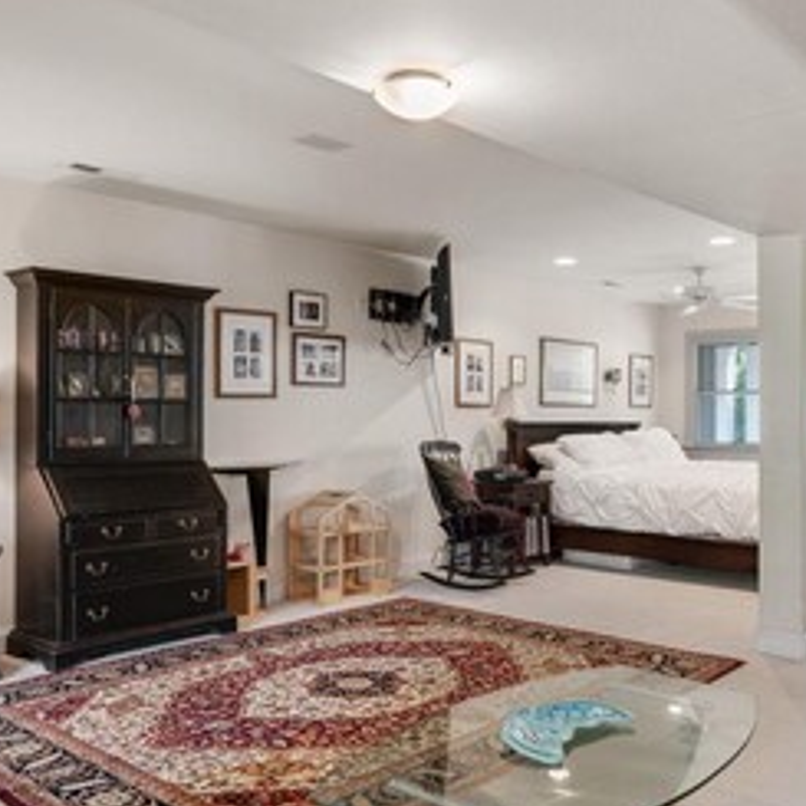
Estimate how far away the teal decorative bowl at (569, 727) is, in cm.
235.4
